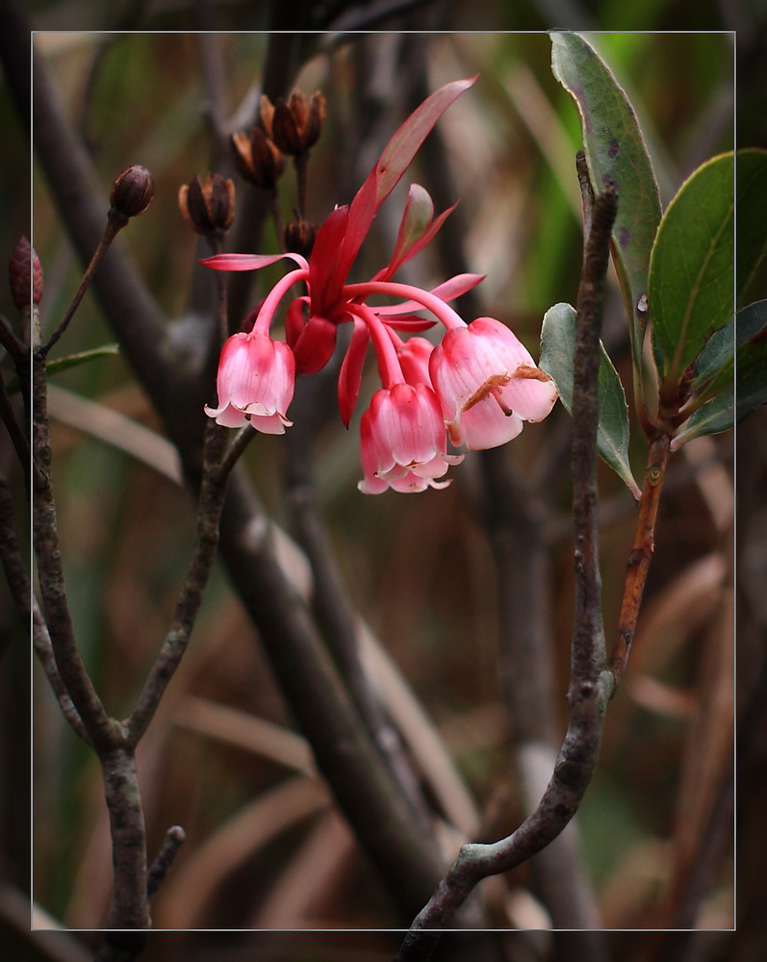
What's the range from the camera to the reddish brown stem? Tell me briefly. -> About 12.4 cm from the camera.
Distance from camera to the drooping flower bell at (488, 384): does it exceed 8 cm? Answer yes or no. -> yes
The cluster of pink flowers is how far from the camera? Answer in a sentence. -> The cluster of pink flowers sits about 12.9 cm away.
